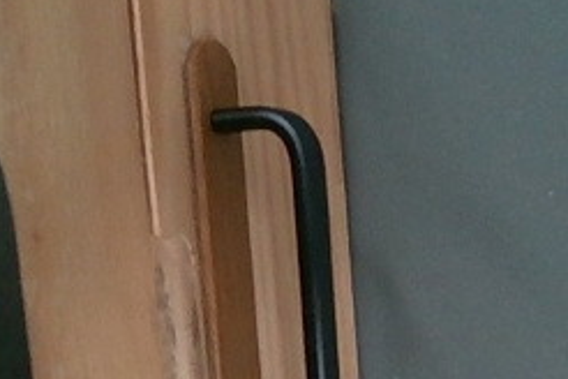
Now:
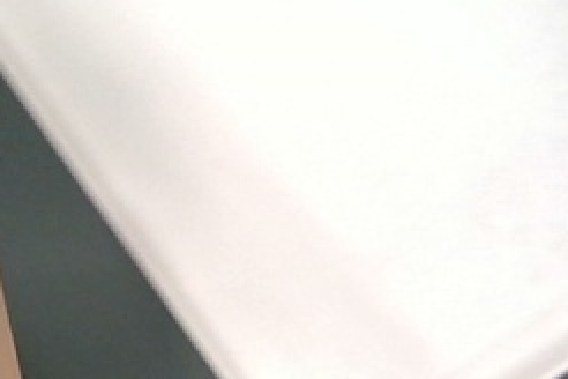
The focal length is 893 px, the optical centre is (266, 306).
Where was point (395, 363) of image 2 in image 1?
out of view
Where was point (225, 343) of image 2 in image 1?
out of view
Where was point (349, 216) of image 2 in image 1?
out of view
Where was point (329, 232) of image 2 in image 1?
out of view
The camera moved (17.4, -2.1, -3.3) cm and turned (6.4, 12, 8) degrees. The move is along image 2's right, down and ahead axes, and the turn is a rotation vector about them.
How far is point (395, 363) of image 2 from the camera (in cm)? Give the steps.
Same point in image 1: out of view, so can't triangulate
Depth by eye ≈ 38.3 cm
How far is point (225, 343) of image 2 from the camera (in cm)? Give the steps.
Same point in image 1: out of view, so can't triangulate
Depth by eye ≈ 39.6 cm
